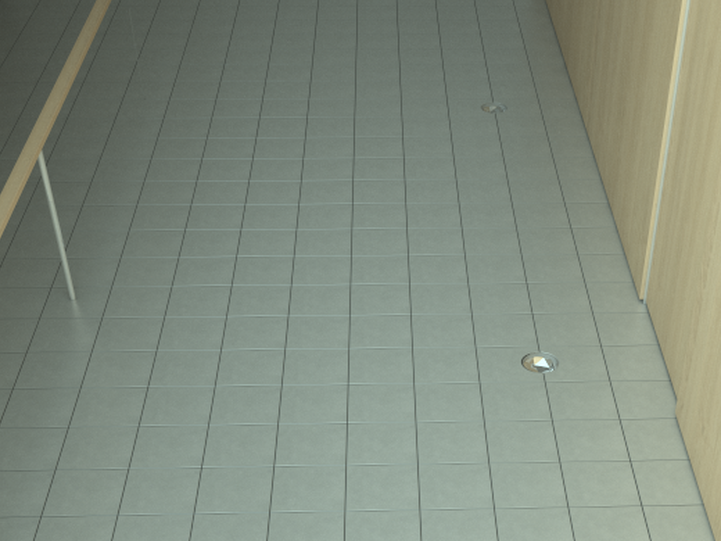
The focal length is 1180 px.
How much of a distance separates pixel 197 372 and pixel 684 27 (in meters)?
2.78

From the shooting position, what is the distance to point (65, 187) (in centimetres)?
783

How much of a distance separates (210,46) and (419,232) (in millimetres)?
3362

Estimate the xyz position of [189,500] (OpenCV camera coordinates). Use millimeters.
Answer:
(-751, 973, 5125)

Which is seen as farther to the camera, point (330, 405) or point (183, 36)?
point (183, 36)

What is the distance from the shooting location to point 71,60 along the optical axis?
716cm

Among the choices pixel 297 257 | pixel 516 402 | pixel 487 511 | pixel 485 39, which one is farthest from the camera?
pixel 485 39

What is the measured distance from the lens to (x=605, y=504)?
5009 mm

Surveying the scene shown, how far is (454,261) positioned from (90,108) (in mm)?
3225

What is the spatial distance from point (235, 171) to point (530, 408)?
121 inches

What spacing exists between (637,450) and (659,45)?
6.79ft

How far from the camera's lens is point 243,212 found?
24.6 ft

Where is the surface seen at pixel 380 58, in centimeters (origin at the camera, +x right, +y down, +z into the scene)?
(17, -150, 968)

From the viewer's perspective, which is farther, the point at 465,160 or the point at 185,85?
the point at 185,85

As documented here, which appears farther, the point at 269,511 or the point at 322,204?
the point at 322,204

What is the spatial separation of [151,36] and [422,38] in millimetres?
2083

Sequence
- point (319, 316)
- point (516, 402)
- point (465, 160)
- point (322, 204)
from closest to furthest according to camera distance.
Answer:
point (516, 402) → point (319, 316) → point (322, 204) → point (465, 160)

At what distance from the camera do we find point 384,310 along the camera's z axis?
6.49 m

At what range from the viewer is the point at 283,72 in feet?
31.0

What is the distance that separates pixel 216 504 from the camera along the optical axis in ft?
16.7

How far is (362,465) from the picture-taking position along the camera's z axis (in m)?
5.30

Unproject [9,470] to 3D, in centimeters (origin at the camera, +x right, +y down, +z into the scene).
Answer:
(-157, 88, 535)

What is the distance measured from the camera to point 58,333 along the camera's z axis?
20.8 feet
